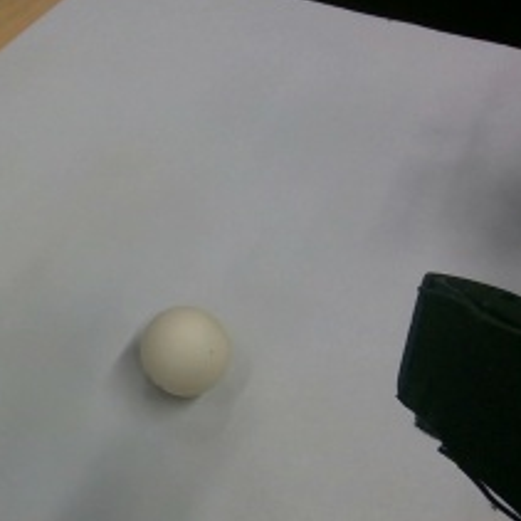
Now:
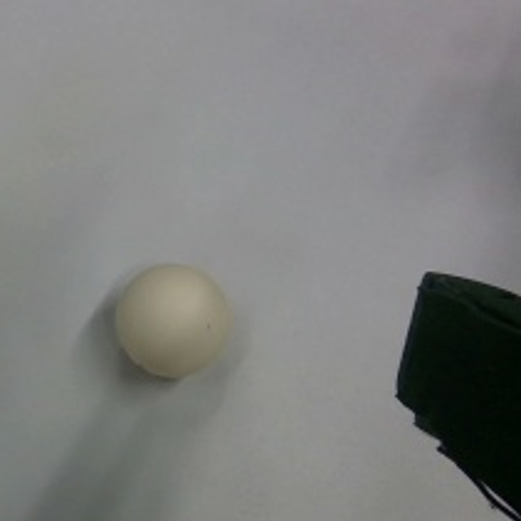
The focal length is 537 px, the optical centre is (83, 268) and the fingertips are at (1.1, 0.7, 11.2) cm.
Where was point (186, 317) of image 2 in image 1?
[193, 344]
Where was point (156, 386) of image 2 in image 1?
[175, 405]
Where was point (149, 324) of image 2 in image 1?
[163, 351]
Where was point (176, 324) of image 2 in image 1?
[185, 350]
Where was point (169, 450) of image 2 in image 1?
[185, 458]
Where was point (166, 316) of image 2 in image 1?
[176, 344]
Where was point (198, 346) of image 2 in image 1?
[204, 369]
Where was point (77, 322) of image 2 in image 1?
[110, 356]
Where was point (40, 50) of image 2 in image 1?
[83, 145]
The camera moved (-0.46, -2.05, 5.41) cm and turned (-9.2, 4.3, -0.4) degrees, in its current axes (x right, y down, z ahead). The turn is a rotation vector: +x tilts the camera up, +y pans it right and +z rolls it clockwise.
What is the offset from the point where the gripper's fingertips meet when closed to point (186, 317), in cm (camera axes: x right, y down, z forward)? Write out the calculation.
Same point in image 1: (193, 344)
Lens distortion: small
Corrected for the turn = (193, 344) rotated by (9.2, -4.3, 0.4) degrees = (150, 257)
Shift in y = 257 - 317 = -60 px
Pixels from centre = 257 - 268 = -11 px
Depth = (focal length * move down - pixels from centre * move ahead) / shift = (537 * (-2.05) - (-11) * 5.41) / (-60) = (-1100.85 - (-59.51)) / (-60) = -1041.34 / (-60) = 17.4 cm
Right of the camera = (x - centre x) * depth / focal length = (186 - 83) * 17.4 / 537 = 3.3 cm
Down from the camera = (y - centre y) * depth / focal length = (317 - 268) * 17.4 / 537 = 1.6 cm
Offset = (right, down, depth) - fingertips = (3.3, 1.6, 17.4) - (1.1, 0.7, 11.2) = (2.2, 0.9, 6.2) cm
Would the fingertips close on that exact spot? no
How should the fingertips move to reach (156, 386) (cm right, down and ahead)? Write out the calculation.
Same point in image 1: (175, 405)
Lens distortion: small
Corrected for the turn = (175, 405) rotated by (9.2, -4.3, 0.4) degrees = (131, 316)
Shift in y = 316 - 386 = -70 px
Pixels from centre = 316 - 268 = 48 px
Depth = (focal length * move down - pixels from centre * move ahead) / shift = (537 * (-2.05) - 48 * 5.41) / (-70) = (-1100.85 - 259.68) / (-70) = -1360.53 / (-70) = 19.4 cm
Right of the camera = (x - centre x) * depth / focal length = (156 - 83) * 19.4 / 537 = 2.6 cm
Down from the camera = (y - centre y) * depth / focal length = (386 - 268) * 19.4 / 537 = 4.3 cm
Offset = (right, down, depth) - fingertips = (2.6, 4.3, 19.4) - (1.1, 0.7, 11.2) = (1.5, 3.6, 8.2) cm
Would the fingertips close on that exact spot? no
